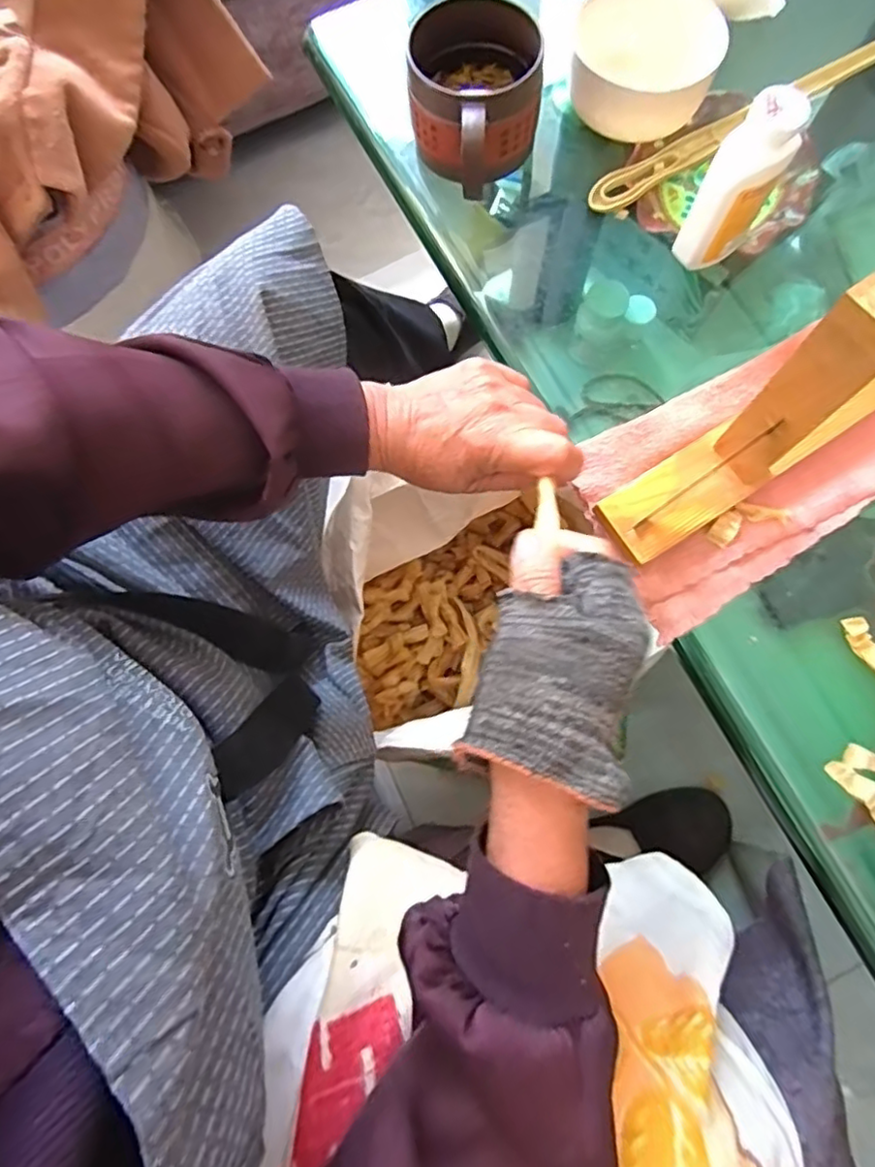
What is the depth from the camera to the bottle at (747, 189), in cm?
39.7
